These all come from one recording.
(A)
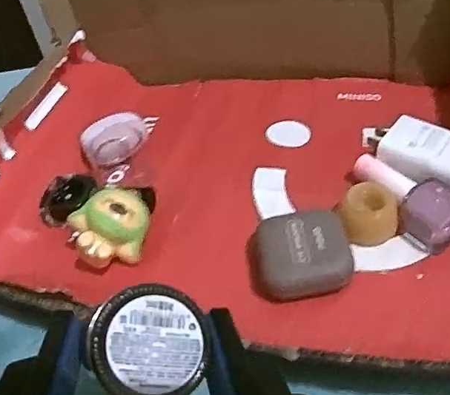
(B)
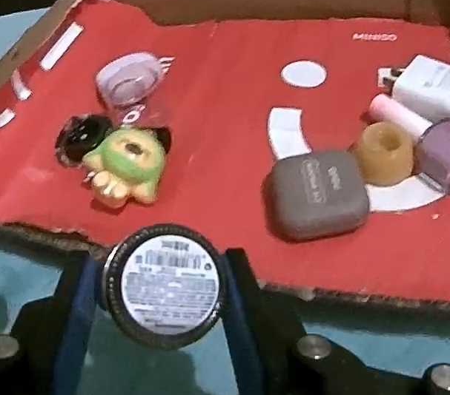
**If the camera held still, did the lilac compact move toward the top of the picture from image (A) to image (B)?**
Yes.

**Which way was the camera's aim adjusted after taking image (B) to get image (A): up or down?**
Up.

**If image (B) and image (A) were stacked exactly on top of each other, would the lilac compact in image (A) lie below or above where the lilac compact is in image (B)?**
Below.

